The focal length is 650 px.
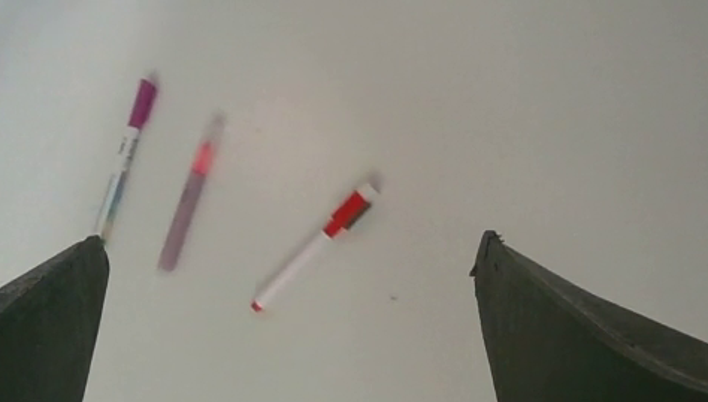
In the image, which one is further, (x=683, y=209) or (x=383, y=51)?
(x=383, y=51)

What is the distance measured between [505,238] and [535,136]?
0.212ft

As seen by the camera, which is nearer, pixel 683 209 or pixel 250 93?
pixel 683 209

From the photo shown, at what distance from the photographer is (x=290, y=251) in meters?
0.44

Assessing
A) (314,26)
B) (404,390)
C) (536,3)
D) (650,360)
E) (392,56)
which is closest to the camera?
(650,360)

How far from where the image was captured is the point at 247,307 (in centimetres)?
43.8

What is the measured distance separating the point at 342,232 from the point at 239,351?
107 mm

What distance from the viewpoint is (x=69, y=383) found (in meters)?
0.12

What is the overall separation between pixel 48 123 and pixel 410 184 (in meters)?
0.34

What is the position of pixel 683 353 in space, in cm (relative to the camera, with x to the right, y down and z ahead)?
(4.3, 2.0, 8.8)

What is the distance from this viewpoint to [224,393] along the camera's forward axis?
1.405 feet

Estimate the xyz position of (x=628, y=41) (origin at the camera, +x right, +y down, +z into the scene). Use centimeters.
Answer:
(16.2, -9.5, 39.4)

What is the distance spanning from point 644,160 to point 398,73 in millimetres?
162

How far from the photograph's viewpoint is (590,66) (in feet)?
1.30

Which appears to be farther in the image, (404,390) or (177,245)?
(177,245)

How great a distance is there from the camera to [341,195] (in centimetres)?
43.4

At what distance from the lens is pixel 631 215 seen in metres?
0.37

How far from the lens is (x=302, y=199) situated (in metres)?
0.44

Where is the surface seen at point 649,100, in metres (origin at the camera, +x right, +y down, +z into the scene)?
(0.168, -0.058, 0.381)

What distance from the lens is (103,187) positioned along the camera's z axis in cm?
50.9

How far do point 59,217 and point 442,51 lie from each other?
337 mm

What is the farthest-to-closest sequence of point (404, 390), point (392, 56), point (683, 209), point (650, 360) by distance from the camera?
point (392, 56), point (404, 390), point (683, 209), point (650, 360)

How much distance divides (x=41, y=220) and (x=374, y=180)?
0.30 m
